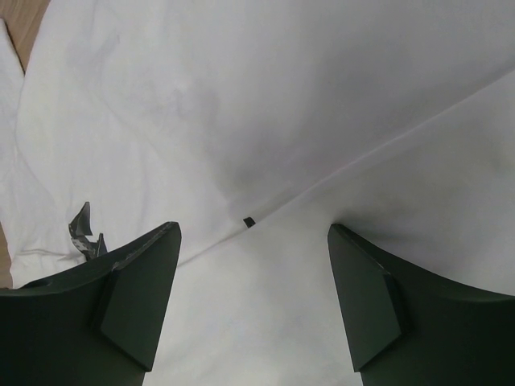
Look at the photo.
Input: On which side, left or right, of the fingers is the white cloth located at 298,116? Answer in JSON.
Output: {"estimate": "right"}
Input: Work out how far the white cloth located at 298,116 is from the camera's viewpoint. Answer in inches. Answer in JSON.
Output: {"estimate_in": 5.7}
